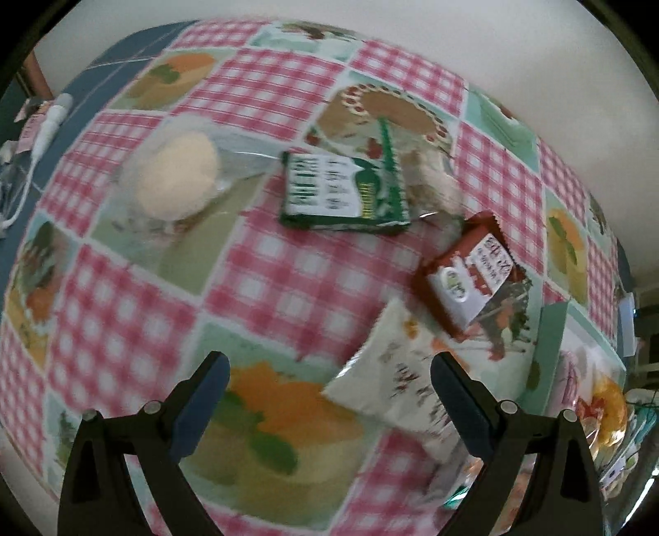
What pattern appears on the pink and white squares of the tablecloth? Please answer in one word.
Gingham
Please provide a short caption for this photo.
Packaged snacks on a patterned tablecloth
which one closer to camera, the spot at pixel <412, 320> or the spot at pixel <412, 100>?
the spot at pixel <412, 320>
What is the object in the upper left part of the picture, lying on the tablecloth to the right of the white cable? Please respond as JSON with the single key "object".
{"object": "round pale item in a clear plastic wrapper"}
Tell me how far it is between the white packet @ <396, 384> and the spot at pixel <257, 252>. Answer in m.
about 0.105 m
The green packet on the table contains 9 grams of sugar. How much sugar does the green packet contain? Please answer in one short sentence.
The green packet contains 9 grams of sugar.
For the white packet @ <396, 384> and the spot at pixel <351, 104>, which is farther from the camera?
the spot at pixel <351, 104>
